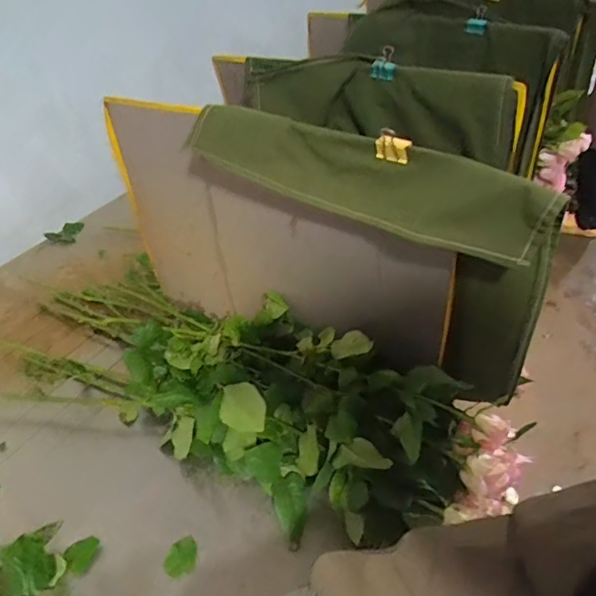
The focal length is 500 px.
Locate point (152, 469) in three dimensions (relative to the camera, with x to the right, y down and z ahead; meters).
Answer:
(-0.201, 0.237, 0.687)

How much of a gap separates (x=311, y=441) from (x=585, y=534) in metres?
0.343

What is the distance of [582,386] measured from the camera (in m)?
1.628

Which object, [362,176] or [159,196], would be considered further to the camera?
[159,196]

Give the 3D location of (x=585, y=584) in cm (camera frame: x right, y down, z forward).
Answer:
(17.6, 17.6, 30.5)

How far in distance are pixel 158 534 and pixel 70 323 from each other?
49.1 cm

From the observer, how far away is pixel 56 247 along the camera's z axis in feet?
3.863

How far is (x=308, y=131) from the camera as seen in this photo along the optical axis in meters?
0.540

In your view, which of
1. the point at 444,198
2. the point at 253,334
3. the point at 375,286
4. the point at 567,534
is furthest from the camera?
the point at 253,334

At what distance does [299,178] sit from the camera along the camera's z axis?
0.558m

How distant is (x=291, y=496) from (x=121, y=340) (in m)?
0.451

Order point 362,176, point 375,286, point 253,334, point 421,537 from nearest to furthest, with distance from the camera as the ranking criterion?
1. point 421,537
2. point 362,176
3. point 375,286
4. point 253,334

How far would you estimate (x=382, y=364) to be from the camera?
71.6cm

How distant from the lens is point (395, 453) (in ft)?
1.900

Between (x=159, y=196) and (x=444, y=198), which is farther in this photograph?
(x=159, y=196)

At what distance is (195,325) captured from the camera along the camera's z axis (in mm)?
795

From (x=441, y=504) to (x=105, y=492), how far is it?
0.428 meters

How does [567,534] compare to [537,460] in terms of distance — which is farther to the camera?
[537,460]

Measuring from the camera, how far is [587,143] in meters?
0.918

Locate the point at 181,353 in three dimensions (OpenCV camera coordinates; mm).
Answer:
(-175, 83, 749)

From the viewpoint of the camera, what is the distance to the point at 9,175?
1298 mm

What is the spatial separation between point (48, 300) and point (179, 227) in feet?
1.300

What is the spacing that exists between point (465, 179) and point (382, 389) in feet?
0.895
